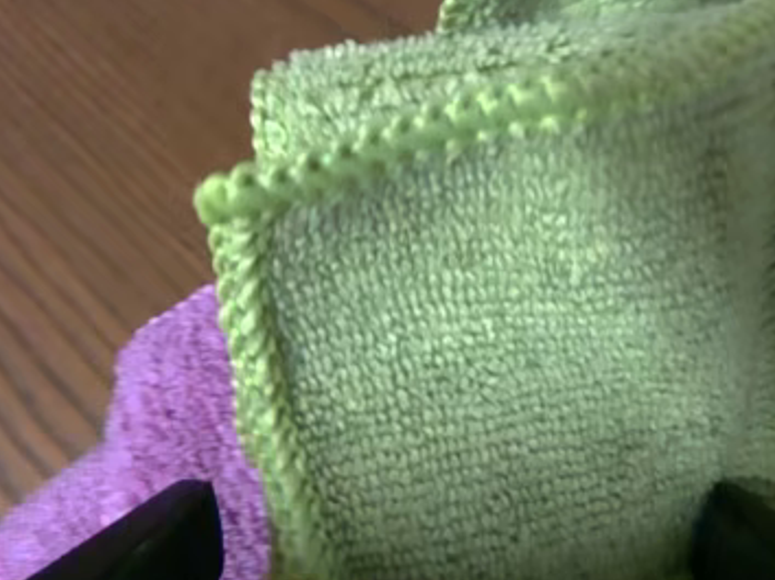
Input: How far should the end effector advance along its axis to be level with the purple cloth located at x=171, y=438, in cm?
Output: 1.1 cm
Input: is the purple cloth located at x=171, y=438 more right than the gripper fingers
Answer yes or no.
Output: No
